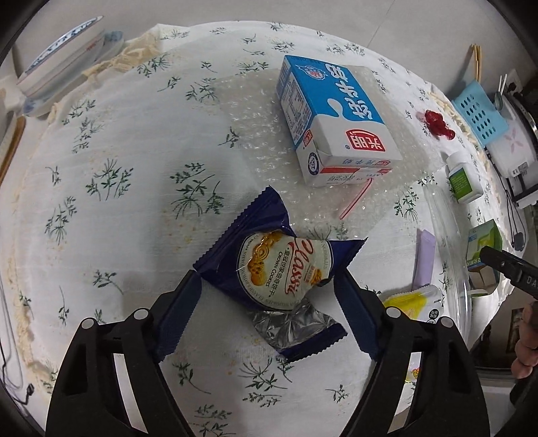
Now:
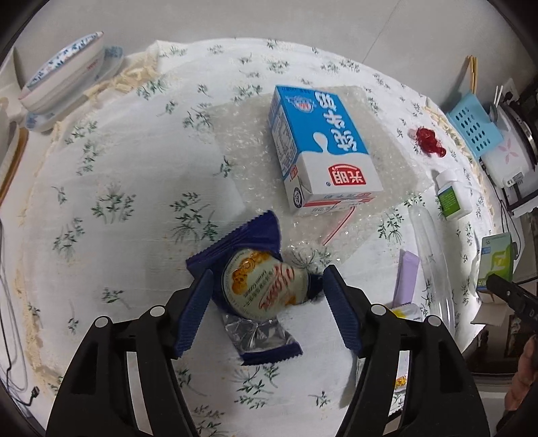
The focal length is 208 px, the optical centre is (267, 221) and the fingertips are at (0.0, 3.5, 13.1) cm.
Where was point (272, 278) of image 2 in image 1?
[290, 256]
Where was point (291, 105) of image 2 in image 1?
[302, 71]
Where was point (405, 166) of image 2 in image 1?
[416, 145]
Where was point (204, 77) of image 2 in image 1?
[208, 55]
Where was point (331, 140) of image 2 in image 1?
[346, 106]
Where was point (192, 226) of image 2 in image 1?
[194, 198]
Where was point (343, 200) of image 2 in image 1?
[362, 168]
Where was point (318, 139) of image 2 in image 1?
[333, 105]
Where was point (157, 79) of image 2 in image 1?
[159, 57]
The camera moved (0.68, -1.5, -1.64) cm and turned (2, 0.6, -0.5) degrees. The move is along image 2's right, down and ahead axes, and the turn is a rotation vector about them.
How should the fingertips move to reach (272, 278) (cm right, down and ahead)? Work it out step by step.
In image 1: (290, 256)
Lens distortion: small
With the camera's turn undone = (290, 256) rotated by (-2, -0.6, 0.5) degrees = (288, 264)
Parallax in x = 288 - 272 = 16 px
Pixels from centre = 288 - 267 = 21 px
Depth = (focal length × move right - pixels from centre × move ahead) / parallax = (208 × 0.68 - 21 × (-1.64)) / 16 = (141.44 - (-34.44)) / 16 = 175.88 / 16 = 11.0 cm
Right of the camera = (x - centre x) × depth / focal length = (272 - 267) × 11.0 / 208 = 0.3 cm
Down from the camera = (y - centre y) × depth / focal length = (278 - 221) × 11.0 / 208 = 3.0 cm
From the fingertips = (right, down, depth) - fingertips = (0.3, 3.0, 11.0) - (0.0, 3.5, 13.1) = (0.3, -0.5, -2.1) cm
Between the fingers? yes
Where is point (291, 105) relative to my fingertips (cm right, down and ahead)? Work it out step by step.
In image 1: (302, 71)
Lens distortion: too large to triangulate
Depth by eye ≈ 14.4 cm
Right of the camera ≈ 1.9 cm
Down from the camera ≈ -9.1 cm
From the fingertips = (right, down, depth) - fingertips = (1.9, -9.1, 14.4) - (0.0, 3.5, 13.1) = (1.9, -12.6, 1.3) cm
Between the fingers? no
